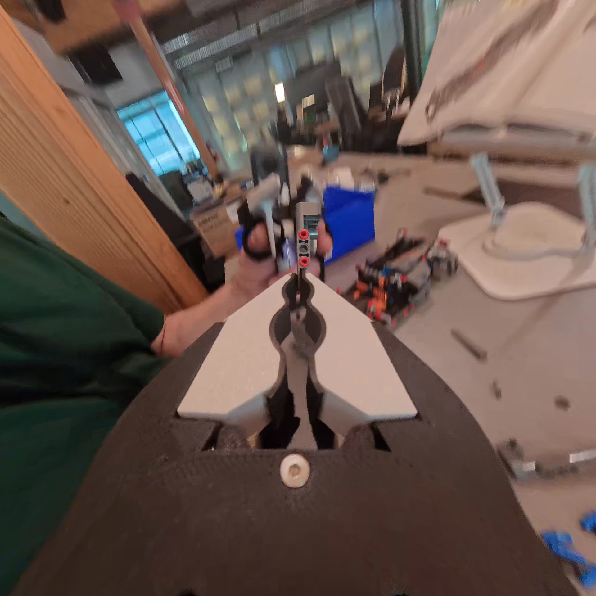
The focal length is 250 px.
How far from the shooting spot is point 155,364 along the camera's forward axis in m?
0.35

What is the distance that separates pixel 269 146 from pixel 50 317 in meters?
0.31

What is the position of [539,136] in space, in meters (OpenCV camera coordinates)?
(0.237, -0.158, 0.245)

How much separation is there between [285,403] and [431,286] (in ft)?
0.92

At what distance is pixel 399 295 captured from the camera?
36.8cm

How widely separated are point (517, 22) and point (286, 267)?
415mm

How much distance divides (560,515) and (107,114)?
675.2 centimetres

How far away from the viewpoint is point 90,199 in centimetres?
55.4

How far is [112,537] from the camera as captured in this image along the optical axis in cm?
4.1

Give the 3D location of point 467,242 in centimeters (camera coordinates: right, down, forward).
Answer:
(29.2, -9.5, 43.0)

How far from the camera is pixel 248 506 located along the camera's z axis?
45 mm

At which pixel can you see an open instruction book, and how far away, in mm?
(483, 71), 329 mm

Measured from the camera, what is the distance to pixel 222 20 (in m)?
4.65

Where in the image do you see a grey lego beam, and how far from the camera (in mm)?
[304,235], 142 mm

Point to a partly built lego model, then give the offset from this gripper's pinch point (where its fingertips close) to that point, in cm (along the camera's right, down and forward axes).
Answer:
(396, 283), offset (14.3, -0.6, 21.1)

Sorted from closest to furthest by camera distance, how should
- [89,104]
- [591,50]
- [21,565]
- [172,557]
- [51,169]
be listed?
[172,557] → [21,565] → [591,50] → [51,169] → [89,104]

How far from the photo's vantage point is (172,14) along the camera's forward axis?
13.881 feet

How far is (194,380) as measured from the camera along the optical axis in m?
0.07

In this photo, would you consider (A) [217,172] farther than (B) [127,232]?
Yes

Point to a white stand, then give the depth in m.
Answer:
(522, 258), 0.360 m

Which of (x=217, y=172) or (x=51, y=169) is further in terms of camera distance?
(x=217, y=172)
